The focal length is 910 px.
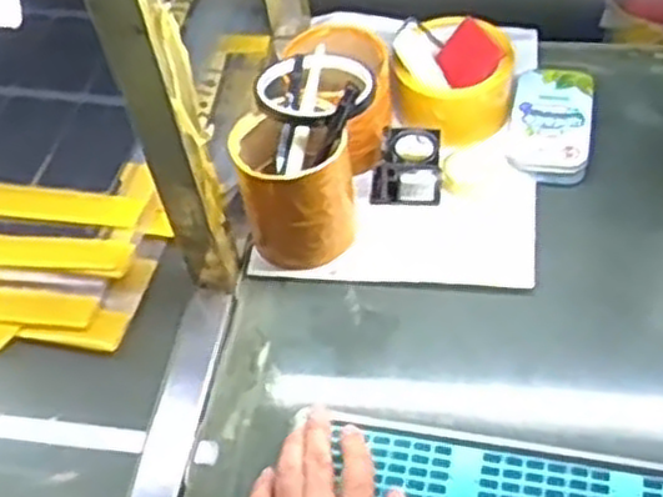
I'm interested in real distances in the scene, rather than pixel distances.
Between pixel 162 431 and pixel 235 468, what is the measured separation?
58mm

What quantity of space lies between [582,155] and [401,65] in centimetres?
16.1

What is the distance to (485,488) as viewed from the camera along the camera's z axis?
572mm

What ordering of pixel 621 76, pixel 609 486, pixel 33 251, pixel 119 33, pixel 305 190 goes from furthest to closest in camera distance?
pixel 621 76 → pixel 33 251 → pixel 305 190 → pixel 609 486 → pixel 119 33

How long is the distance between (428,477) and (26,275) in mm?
337

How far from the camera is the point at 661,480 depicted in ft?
1.837

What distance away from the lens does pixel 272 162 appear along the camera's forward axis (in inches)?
26.42

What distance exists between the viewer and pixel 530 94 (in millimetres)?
762

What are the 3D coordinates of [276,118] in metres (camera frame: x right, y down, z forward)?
(-0.038, -0.092, 0.642)

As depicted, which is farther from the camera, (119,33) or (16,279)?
(16,279)

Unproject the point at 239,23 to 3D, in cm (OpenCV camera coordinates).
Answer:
(-9.0, -21.9, 88.9)

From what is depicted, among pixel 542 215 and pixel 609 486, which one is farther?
pixel 542 215

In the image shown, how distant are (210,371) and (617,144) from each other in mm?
374

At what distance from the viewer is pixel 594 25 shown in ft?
2.687

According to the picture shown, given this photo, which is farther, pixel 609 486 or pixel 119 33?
pixel 609 486

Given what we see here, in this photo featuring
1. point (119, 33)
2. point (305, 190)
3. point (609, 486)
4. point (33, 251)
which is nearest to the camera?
point (119, 33)

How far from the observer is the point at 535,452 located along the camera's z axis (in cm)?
58.0

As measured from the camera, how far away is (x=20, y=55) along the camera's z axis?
84.8 centimetres

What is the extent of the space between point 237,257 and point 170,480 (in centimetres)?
17.9

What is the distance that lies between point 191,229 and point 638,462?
0.327 meters

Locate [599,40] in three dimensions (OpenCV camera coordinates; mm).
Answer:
(246, -191, 832)

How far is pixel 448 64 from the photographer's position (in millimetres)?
785

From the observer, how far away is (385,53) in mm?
692
